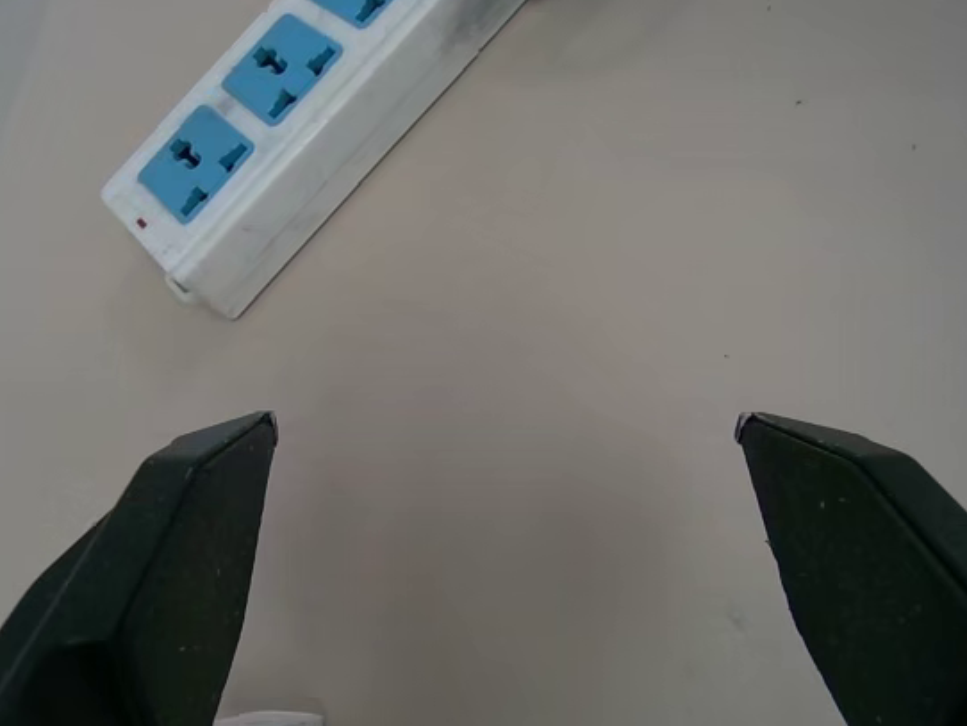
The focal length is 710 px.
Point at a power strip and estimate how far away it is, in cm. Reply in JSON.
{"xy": [364, 36], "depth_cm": 21.0}
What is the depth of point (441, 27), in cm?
21.4
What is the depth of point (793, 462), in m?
0.09
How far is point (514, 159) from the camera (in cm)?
21.6
